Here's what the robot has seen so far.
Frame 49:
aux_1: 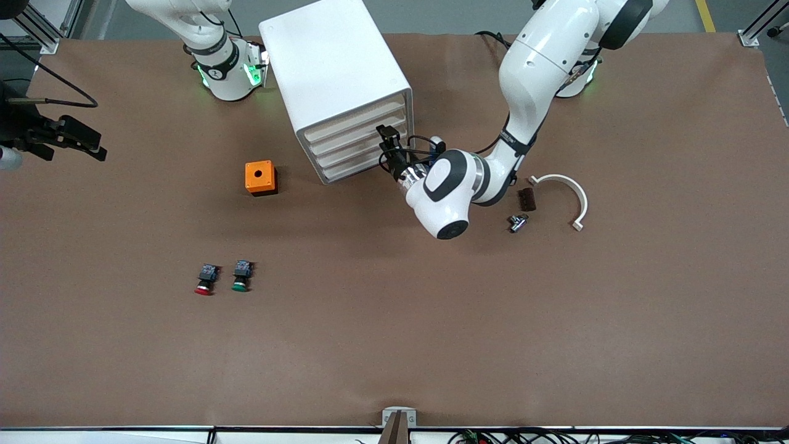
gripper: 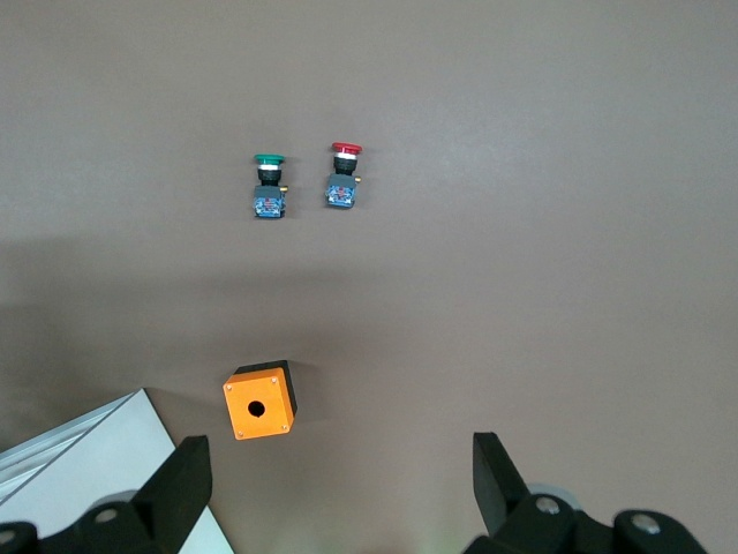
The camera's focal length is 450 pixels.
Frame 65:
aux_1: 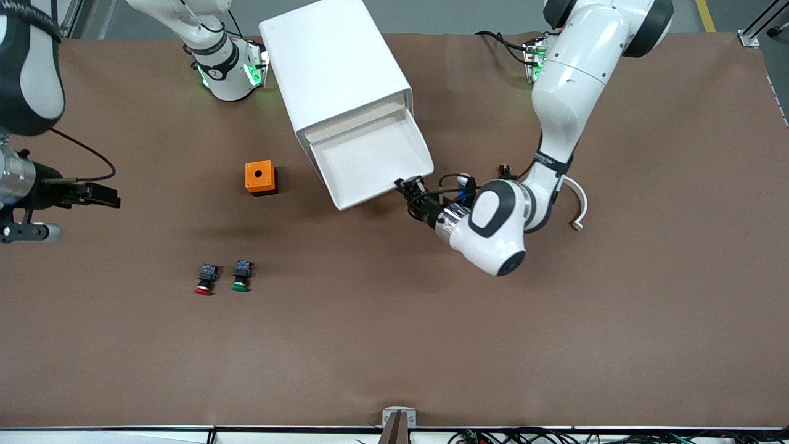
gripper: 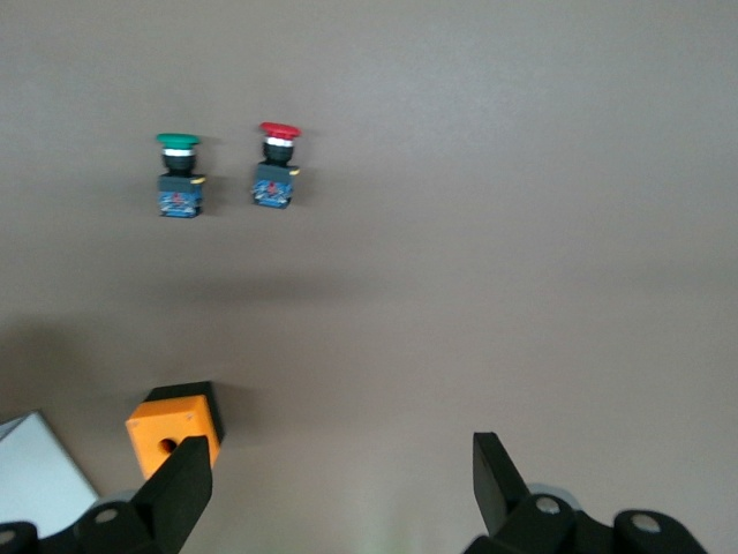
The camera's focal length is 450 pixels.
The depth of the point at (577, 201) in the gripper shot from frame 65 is 47.6 cm.
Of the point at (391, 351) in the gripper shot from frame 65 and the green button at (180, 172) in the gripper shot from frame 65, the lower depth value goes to the green button at (180, 172) in the gripper shot from frame 65.
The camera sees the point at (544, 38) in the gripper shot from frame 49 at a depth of 54.7 cm.
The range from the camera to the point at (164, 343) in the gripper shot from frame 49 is 62.4 cm.
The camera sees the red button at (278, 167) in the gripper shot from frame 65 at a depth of 43.1 cm.
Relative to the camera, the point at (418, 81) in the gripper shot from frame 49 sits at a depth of 55.8 cm.
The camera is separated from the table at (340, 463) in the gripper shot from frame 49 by 65.3 cm.
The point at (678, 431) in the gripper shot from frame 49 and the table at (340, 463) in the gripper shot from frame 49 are 49.0 cm apart.
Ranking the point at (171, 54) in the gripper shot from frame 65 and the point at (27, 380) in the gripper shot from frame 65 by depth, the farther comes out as the point at (27, 380) in the gripper shot from frame 65.
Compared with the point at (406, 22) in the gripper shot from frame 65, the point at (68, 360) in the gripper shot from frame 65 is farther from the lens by 9.2 cm.
